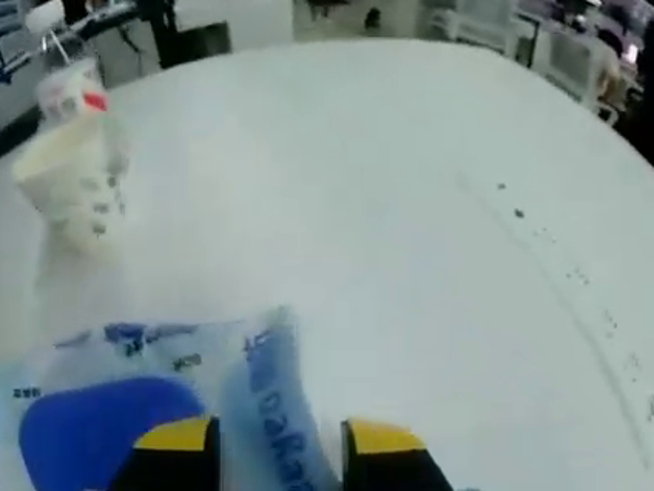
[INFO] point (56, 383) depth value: 11.7 cm.
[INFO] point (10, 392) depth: 11.1 cm.
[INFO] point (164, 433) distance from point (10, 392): 14.3 cm.
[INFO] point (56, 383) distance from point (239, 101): 33.9 cm.
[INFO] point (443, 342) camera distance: 16.1 cm.
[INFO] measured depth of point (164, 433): 8.3 cm.
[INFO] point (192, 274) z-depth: 18.1 cm.
